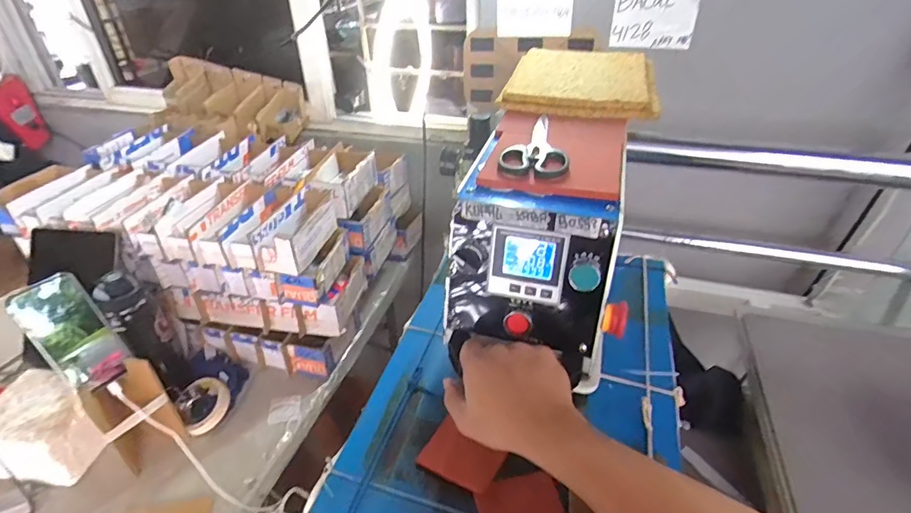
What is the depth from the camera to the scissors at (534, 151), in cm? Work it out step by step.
Edge pixels: (498, 161), (570, 161)
True size parallel to the image plane ≈ 7.9 cm
Apparent size = 570 − 498 = 72 px
Focal length ≈ 480 px
Depth = focal length × true size / apparent size = 480 × 7.9 / 72 = 52.7 cm
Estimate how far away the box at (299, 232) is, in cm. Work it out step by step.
Edge pixels: (259, 269), (333, 200)
True size parallel to the image plane ≈ 17.9 cm
Apparent size = √((333 − 259)² + (269 − 200)²) = 101 px
Depth = focal length × true size / apparent size = 480 × 17.9 / 101 = 85.1 cm
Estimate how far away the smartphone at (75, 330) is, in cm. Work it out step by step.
Edge pixels: (33, 284), (106, 383)
True size parallel to the image plane ≈ 17.8 cm
Apparent size = √((106 − 33)² + (383 − 284)²) = 123 px
Depth = focal length × true size / apparent size = 480 × 17.8 / 123 = 69.5 cm
